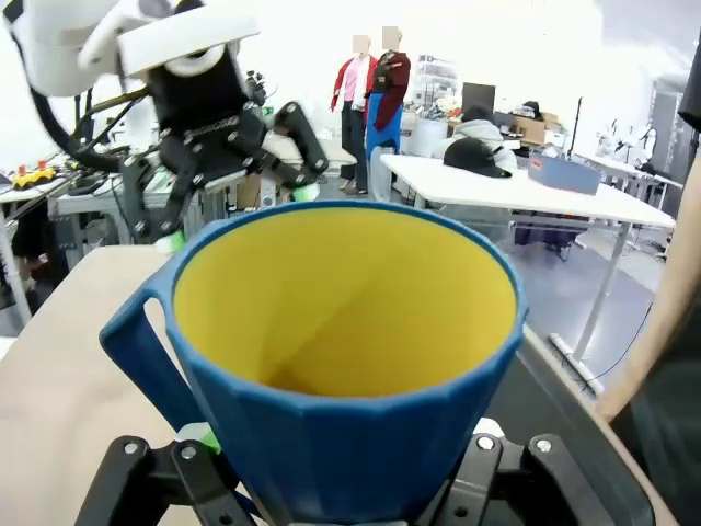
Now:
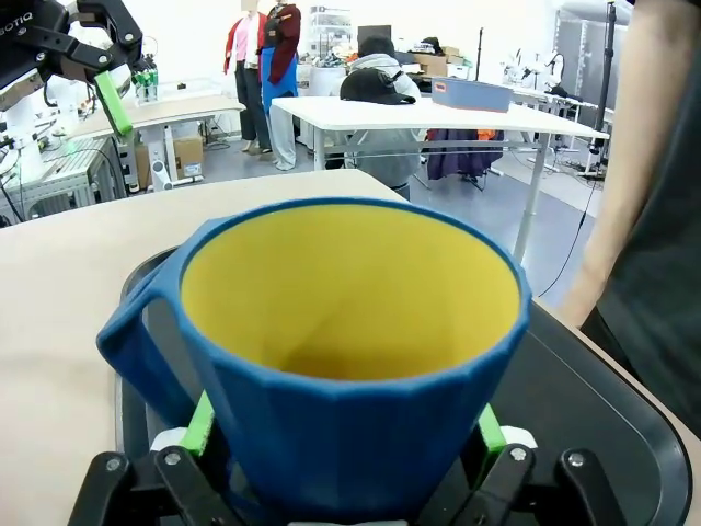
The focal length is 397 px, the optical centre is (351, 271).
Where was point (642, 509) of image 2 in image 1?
out of view
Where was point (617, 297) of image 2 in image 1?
[645, 397]
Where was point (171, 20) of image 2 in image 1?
[284, 50]
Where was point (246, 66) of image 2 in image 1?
[353, 107]
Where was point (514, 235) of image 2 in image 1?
[586, 314]
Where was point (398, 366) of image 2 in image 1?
hidden
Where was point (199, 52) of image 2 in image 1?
[309, 86]
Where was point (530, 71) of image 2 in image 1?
[623, 144]
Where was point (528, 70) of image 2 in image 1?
[621, 143]
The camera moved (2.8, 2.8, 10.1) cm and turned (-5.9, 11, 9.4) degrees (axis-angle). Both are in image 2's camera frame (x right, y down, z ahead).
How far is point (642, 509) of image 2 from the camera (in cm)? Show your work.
In image 1: out of view, so can't triangulate
Depth ~ 12.9 cm
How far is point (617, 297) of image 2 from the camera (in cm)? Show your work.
In image 1: (645, 397)
Lens distortion: too large to triangulate
Depth ~ 31.2 cm
